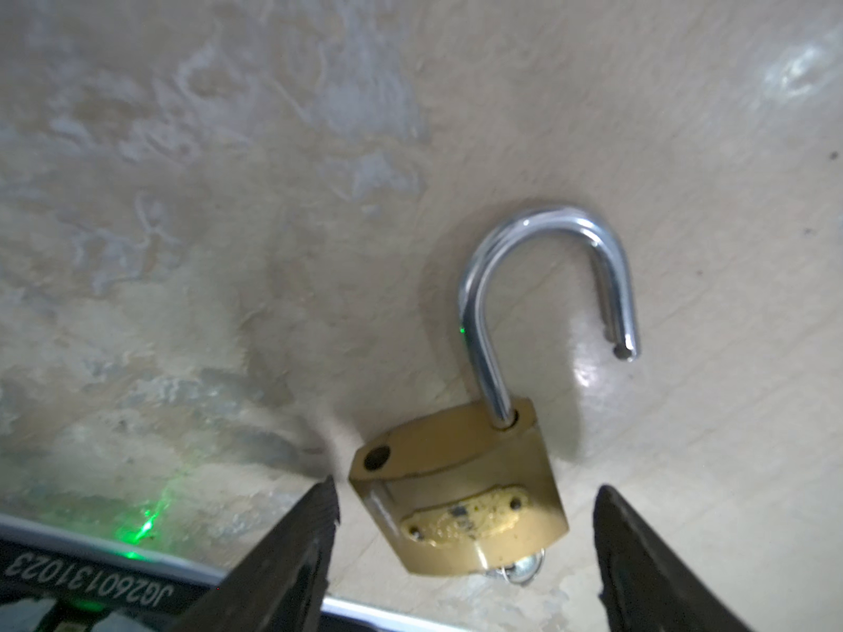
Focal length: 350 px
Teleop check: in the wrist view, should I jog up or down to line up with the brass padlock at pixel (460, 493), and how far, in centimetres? About 1.3 centimetres up.
